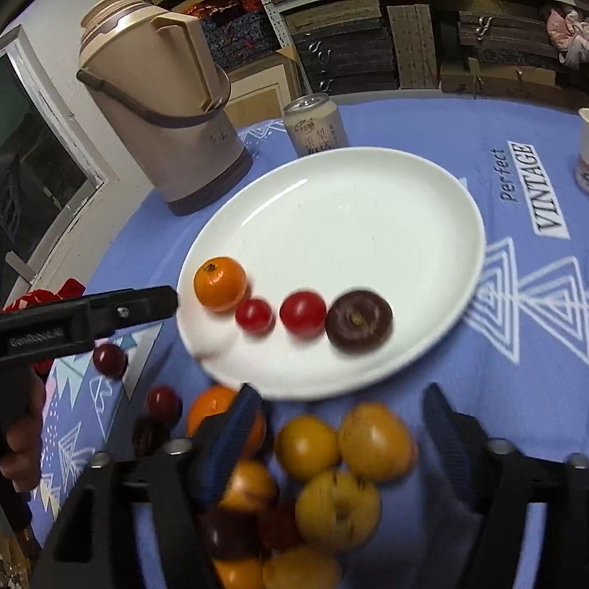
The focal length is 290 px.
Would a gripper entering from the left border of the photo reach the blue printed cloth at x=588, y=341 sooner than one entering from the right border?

no

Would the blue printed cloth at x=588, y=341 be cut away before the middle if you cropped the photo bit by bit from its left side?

no

